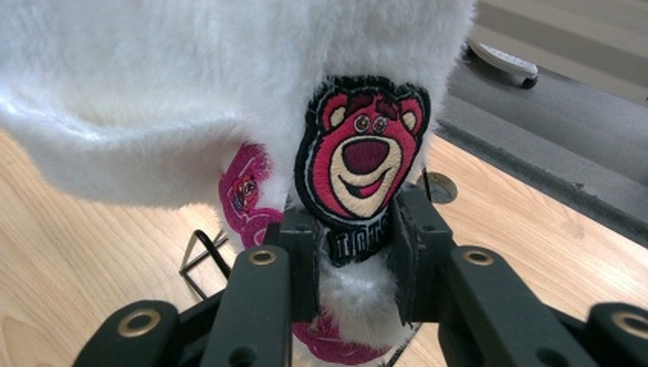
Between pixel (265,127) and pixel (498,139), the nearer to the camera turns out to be pixel (265,127).
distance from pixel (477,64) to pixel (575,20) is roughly 712 millimeters
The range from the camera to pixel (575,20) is 1008 millimeters.
